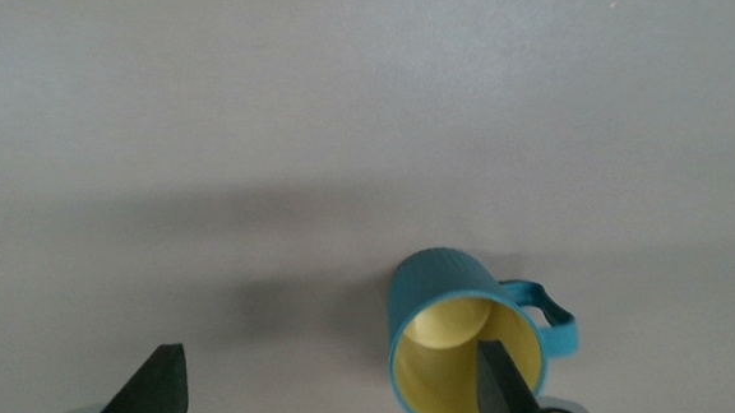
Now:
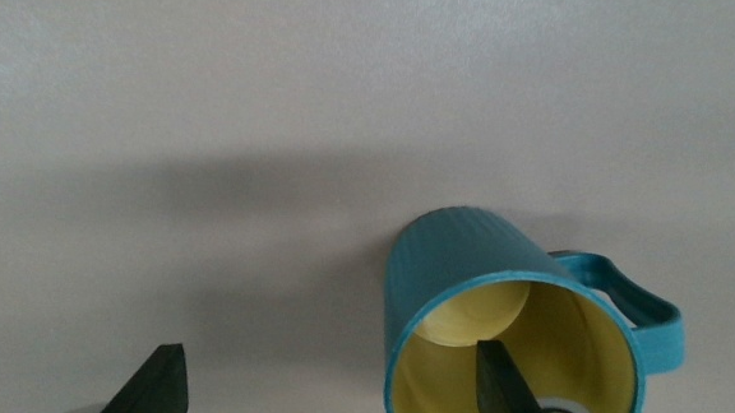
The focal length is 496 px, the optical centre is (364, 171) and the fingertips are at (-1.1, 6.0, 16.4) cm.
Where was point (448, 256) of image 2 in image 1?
[429, 279]
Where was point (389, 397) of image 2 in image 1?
[394, 377]
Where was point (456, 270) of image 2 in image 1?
[433, 288]
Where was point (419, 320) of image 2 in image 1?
[410, 321]
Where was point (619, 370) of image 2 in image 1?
[533, 362]
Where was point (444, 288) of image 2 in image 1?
[425, 299]
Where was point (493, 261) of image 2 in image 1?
[461, 283]
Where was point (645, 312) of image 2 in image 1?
[555, 319]
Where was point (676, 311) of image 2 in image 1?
[572, 316]
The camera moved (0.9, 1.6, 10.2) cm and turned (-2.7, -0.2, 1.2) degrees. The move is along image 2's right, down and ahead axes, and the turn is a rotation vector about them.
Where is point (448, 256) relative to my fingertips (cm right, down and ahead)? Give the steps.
Same point in image 1: (429, 279)
Lens distortion: small, but the parallax is too slight for a reliable depth
Depth by eye ~ 17.8 cm
Right of the camera = (x - centre x) * depth / focal length = (448 - 364) * 17.8 / 496 = 3.0 cm
Down from the camera = (y - centre y) * depth / focal length = (256 - 171) * 17.8 / 496 = 3.1 cm
Offset = (right, down, depth) - fingertips = (3.0, 3.1, 17.8) - (-1.1, 6.0, 16.4) = (4.1, -2.9, 1.4) cm
Would the fingertips close on that exact spot? no
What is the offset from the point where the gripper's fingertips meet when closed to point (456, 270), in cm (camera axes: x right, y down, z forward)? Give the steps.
Same point in image 1: (433, 288)
Lens distortion: small, but the parallax is too slight for a reliable depth
Depth by eye ~ 16.2 cm
Right of the camera = (x - centre x) * depth / focal length = (456 - 364) * 16.2 / 496 = 3.0 cm
Down from the camera = (y - centre y) * depth / focal length = (270 - 171) * 16.2 / 496 = 3.2 cm
Offset = (right, down, depth) - fingertips = (3.0, 3.2, 16.2) - (-1.1, 6.0, 16.4) = (4.1, -2.8, -0.2) cm
Would the fingertips close on that exact spot? no
